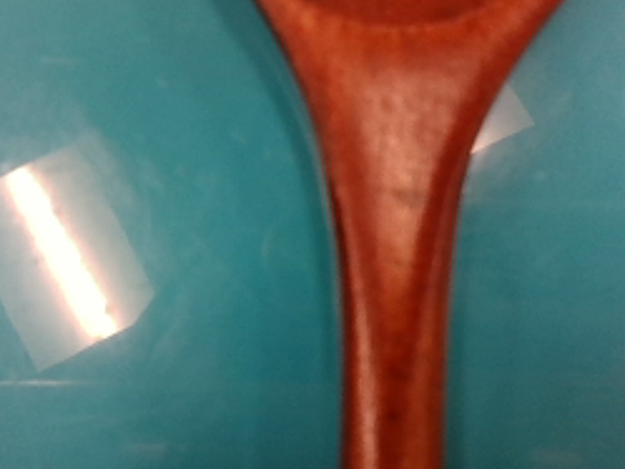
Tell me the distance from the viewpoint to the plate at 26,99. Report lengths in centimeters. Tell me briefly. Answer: Around 7.2 centimetres.
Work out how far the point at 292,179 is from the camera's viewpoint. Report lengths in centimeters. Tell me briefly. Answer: Somewhere near 7.1 centimetres.
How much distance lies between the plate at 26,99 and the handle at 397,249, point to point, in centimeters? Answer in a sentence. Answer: I'd say 3.8 centimetres.
